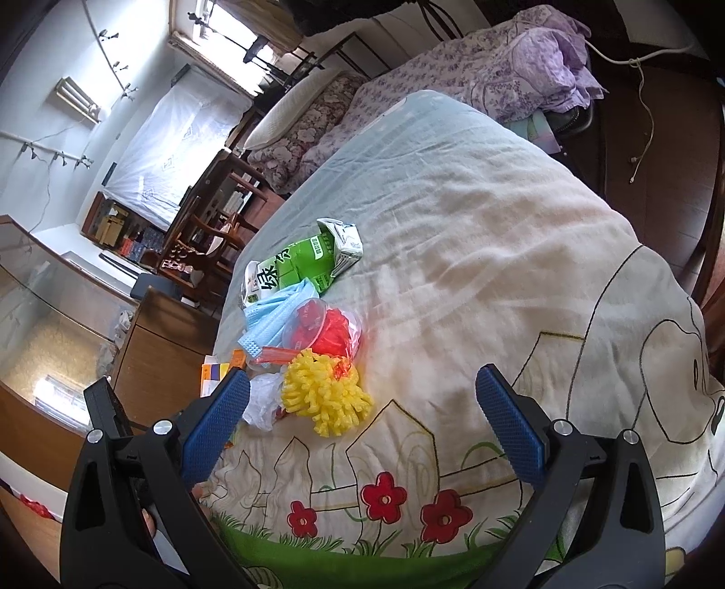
Compute the depth of the spot at <483, 186> in camera coordinates.
About 6.4 inches
So how far away from us is the spot at <389, 251> in this picture?
About 8.1 inches
Would you say the spot at <229, 480> sits under 4 inches away from the camera? (Y/N)
N
I want to know how far the spot at <235, 108> is from the camera.
About 107.4 inches
